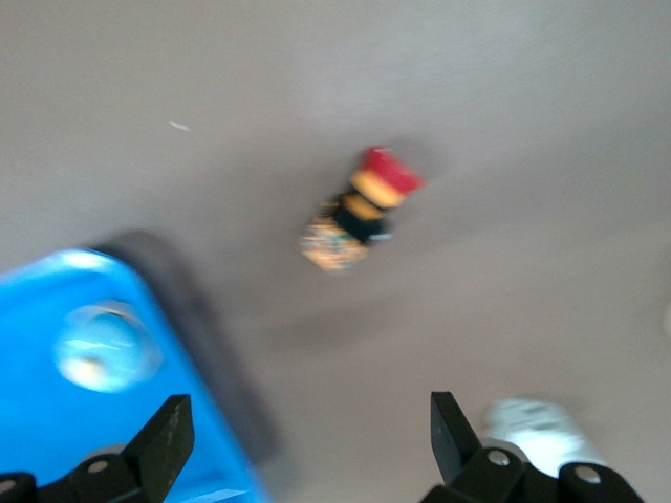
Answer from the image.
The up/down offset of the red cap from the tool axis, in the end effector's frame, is 10.3 cm up.
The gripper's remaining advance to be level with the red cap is 7.9 cm.
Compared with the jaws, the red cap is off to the right.
